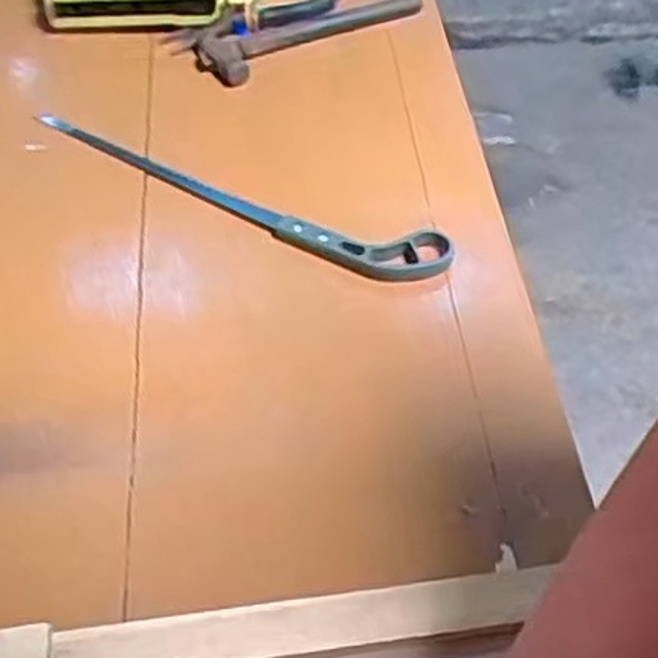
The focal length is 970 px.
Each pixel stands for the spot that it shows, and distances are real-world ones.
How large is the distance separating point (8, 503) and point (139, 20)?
44.1 cm

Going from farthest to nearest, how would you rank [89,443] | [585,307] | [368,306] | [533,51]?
1. [533,51]
2. [585,307]
3. [368,306]
4. [89,443]

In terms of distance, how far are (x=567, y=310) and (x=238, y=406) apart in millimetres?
1202

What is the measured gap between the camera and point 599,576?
31.0 cm

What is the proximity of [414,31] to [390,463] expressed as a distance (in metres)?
0.43

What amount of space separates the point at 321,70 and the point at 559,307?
39.06 inches

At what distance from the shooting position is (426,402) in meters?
0.58

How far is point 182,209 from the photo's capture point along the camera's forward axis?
653 mm

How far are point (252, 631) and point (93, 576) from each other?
0.335 feet

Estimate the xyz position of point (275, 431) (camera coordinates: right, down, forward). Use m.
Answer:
(-0.031, 0.059, 0.559)

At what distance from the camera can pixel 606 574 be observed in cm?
31.0

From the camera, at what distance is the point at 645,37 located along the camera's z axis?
2.24 metres

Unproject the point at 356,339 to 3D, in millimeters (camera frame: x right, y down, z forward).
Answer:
(17, 7, 600)

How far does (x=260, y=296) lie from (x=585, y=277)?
1.26 meters

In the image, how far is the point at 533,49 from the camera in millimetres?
2187

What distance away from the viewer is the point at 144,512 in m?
0.53

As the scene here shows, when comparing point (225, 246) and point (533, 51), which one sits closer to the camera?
point (225, 246)

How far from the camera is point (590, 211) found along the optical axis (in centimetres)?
186.9

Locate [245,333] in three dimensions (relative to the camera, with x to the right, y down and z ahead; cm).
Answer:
(-5.0, 0.3, 58.0)

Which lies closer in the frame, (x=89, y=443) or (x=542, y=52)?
(x=89, y=443)

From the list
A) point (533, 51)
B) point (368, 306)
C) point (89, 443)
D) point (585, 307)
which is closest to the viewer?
point (89, 443)

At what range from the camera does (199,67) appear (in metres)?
0.77

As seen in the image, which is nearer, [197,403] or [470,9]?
[197,403]
